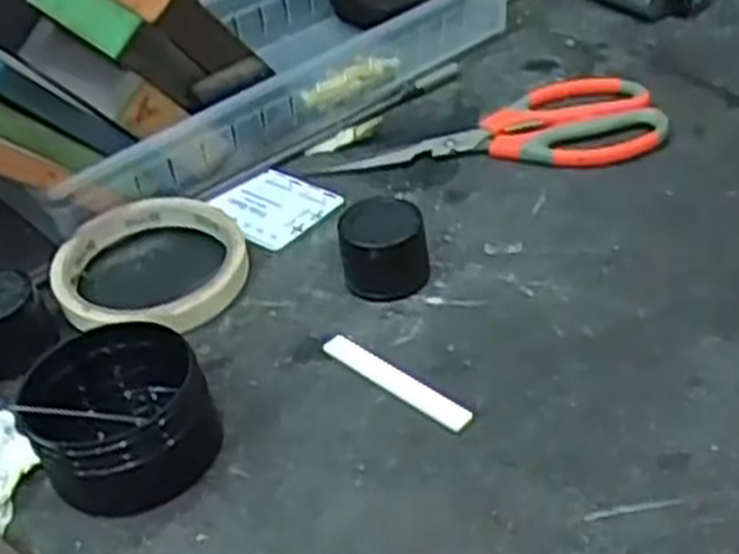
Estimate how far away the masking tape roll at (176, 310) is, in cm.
48.1
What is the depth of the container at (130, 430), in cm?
38.5
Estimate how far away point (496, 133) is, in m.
0.550
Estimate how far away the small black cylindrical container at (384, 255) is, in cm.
46.6
